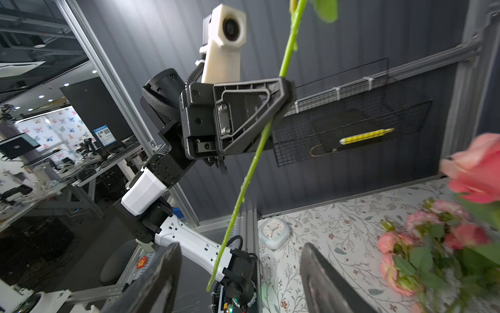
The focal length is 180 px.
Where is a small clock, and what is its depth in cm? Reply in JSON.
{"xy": [275, 229], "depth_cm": 61.7}
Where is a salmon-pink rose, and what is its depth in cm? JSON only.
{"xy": [441, 206], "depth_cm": 46.9}
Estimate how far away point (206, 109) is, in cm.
17.4
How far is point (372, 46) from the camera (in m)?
0.49
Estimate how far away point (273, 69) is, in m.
0.53
